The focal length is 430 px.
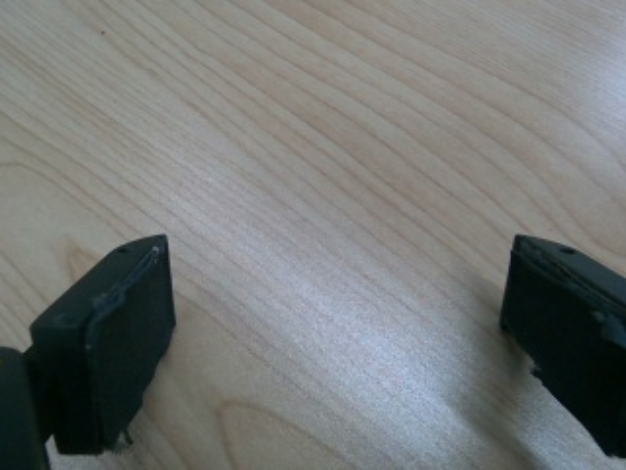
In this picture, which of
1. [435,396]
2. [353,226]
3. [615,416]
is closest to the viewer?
[615,416]

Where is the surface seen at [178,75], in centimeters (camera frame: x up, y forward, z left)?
(5.4, 14.3, 4.6)

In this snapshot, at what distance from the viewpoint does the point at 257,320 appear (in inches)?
4.04

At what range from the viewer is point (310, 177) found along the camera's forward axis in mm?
123

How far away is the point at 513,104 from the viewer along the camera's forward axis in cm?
13.8

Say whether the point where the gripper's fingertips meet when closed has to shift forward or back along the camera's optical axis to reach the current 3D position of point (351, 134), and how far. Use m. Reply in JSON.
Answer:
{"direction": "forward", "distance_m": 0.019}

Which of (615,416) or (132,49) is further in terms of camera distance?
(132,49)

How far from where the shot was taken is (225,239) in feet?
0.371

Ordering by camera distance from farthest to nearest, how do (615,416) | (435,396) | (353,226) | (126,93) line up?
(126,93), (353,226), (435,396), (615,416)

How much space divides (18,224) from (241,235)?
6.2 cm

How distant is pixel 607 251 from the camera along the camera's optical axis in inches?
4.47

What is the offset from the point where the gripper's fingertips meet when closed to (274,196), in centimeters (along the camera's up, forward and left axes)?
(1.7, 0.7, 1.6)

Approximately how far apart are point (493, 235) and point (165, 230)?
0.088m

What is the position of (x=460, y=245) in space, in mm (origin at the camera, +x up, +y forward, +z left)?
(-3, 113, -39)

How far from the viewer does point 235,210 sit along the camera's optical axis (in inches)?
4.62

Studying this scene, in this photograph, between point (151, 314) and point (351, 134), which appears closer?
point (151, 314)

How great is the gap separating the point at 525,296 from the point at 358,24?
119mm

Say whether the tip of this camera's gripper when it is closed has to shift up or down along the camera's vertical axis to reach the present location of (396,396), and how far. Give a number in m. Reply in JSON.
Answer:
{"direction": "down", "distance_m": 0.030}

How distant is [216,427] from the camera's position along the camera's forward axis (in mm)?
91

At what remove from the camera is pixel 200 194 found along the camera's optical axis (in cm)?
12.0

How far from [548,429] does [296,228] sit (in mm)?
74

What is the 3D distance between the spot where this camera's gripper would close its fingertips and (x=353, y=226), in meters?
0.011

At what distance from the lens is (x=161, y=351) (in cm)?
9.0

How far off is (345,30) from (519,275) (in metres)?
0.113

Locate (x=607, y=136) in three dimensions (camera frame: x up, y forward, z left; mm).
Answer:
(30, 133, -91)

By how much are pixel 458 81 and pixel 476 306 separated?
7.9cm

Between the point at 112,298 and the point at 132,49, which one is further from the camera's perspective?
the point at 132,49
